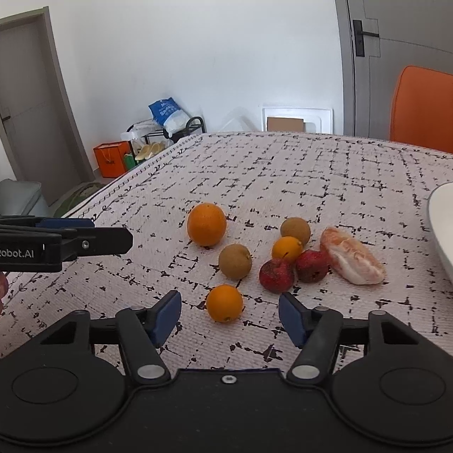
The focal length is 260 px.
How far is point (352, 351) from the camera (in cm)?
13.3
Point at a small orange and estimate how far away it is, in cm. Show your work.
Position in the image: (224, 303)
Edge pixels: (217, 285), (232, 321)
Size in pixels = √((232 − 217)² + (321 − 285)²) = 39 px
Real size ≈ 2.6 cm
Depth = focal length × real size ÷ size in pixels = 260 × 2.6 ÷ 39 = 17.3 cm
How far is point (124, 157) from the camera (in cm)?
215.0
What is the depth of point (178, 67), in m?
1.624
